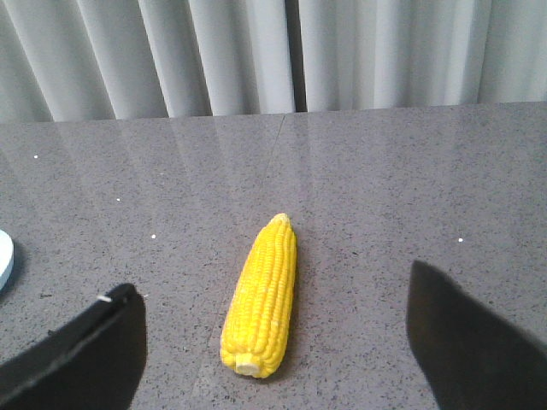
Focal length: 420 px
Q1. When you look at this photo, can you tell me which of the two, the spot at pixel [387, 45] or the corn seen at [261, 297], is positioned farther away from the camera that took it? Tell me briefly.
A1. Looks like the spot at pixel [387, 45].

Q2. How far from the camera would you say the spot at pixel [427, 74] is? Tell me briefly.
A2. The camera is 693 millimetres from the spot at pixel [427, 74].

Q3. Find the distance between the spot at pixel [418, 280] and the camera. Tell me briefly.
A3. Estimated at 109 millimetres.

